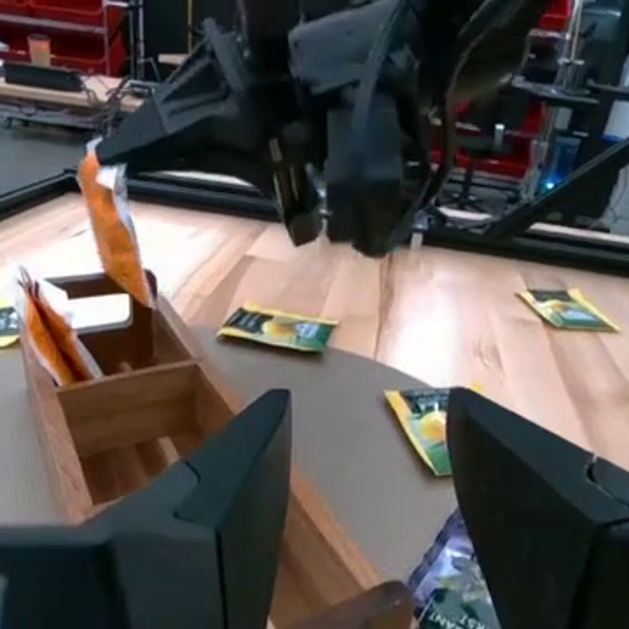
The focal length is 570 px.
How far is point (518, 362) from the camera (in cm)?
41.5
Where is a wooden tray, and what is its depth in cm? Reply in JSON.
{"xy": [124, 421], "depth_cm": 26.2}
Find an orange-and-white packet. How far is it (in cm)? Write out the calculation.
Location: (109, 207)
Edges: (93, 233), (133, 222)
Size in the image = sqrt((133 - 93)^2 + (233 - 222)^2) = 41 px
Actual size ≈ 1.9 cm
Depth = focal length * actual size / size in the image = 570 * 1.9 / 41 = 26.4 cm
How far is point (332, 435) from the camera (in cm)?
31.2
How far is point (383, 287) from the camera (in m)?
0.516
